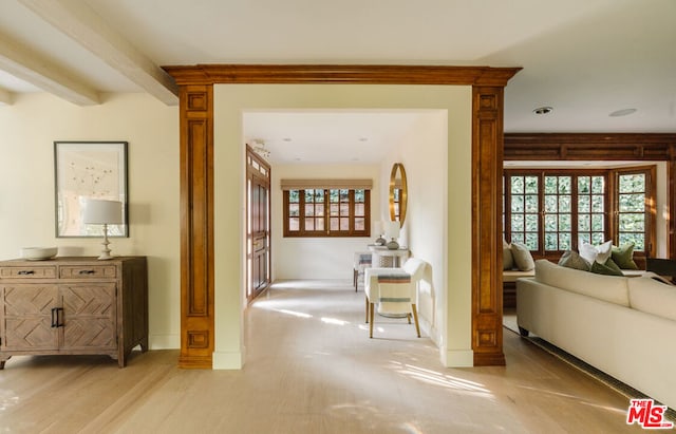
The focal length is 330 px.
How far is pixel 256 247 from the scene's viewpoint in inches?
227

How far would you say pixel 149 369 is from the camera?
112 inches

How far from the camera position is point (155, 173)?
3311mm

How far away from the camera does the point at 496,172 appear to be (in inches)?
113

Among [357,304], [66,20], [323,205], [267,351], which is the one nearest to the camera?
[66,20]

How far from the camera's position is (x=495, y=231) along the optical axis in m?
2.88

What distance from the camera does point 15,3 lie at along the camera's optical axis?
1942mm

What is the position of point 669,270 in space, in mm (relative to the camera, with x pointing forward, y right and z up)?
(4203, 4183, -680)

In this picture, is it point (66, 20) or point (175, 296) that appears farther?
point (175, 296)

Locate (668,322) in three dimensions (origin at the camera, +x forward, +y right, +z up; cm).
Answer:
(213, 212, -68)

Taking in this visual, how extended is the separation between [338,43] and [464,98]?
1193 mm

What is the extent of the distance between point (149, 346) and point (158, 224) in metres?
1.21

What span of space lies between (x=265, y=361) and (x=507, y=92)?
351 centimetres

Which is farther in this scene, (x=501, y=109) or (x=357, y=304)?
(x=357, y=304)

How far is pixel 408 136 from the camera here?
4574mm

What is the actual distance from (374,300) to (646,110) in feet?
13.0

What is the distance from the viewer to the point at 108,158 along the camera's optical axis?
329cm

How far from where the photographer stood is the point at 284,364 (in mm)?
2904

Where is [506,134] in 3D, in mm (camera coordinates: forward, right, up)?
(5148, 2607, 1275)

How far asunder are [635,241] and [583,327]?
4841mm

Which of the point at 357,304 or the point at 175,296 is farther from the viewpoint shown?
the point at 357,304

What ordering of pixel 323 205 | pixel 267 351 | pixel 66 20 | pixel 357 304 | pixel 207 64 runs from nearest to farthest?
pixel 66 20, pixel 207 64, pixel 267 351, pixel 357 304, pixel 323 205

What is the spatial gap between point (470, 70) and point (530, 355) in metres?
2.63
